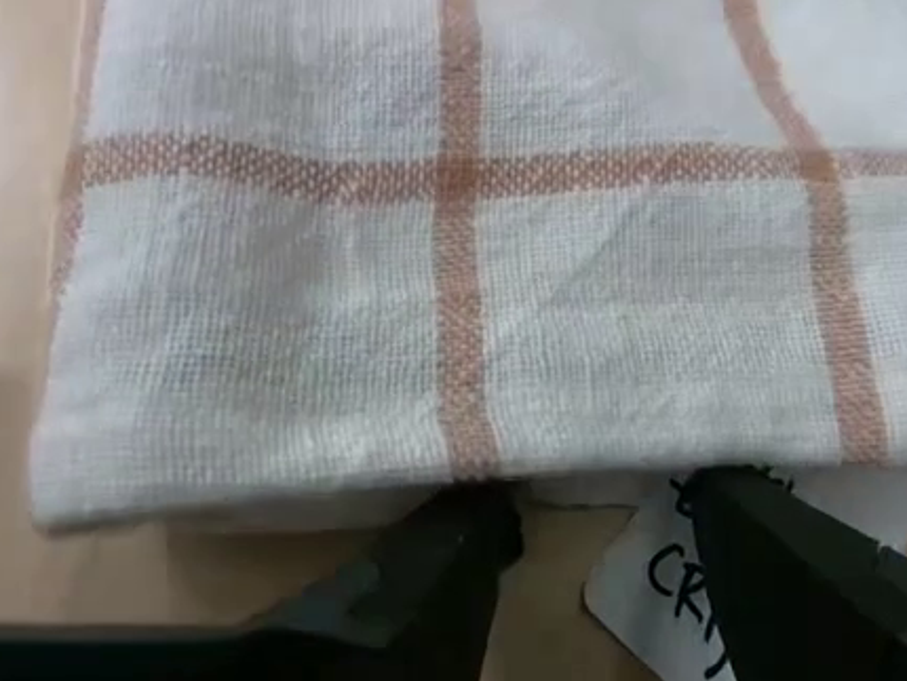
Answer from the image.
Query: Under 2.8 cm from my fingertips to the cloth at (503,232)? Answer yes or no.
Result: No
